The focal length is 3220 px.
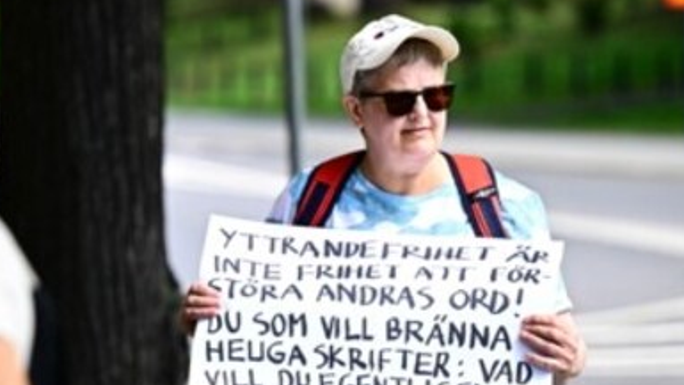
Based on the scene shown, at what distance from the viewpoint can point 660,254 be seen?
89.3 feet

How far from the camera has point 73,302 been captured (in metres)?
9.20

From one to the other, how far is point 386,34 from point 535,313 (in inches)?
21.7

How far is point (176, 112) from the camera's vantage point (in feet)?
191

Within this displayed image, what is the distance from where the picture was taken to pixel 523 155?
43499 mm

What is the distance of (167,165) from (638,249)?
12.8 metres

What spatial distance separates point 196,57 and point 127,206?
200 ft

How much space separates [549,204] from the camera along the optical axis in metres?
34.4

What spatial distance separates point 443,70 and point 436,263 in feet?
1.11

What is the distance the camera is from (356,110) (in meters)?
5.67

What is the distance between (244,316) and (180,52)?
218 feet

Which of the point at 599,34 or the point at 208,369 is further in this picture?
the point at 599,34

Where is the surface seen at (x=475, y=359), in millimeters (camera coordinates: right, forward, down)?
(233, 5657, 293)

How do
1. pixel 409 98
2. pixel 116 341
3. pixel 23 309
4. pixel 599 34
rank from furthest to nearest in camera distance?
pixel 599 34
pixel 116 341
pixel 409 98
pixel 23 309

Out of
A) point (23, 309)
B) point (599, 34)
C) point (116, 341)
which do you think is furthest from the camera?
point (599, 34)

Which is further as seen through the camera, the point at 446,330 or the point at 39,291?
the point at 446,330

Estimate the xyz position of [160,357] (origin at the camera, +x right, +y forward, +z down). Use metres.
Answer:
(-0.52, 9.30, 0.48)

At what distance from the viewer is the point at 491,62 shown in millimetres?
59731

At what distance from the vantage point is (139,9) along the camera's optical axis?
9.27 m

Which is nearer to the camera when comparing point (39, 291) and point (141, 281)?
point (39, 291)

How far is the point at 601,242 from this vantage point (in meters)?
28.8

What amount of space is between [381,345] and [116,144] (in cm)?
350

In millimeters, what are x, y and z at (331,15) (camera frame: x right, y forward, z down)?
(-246, 73919, -4062)
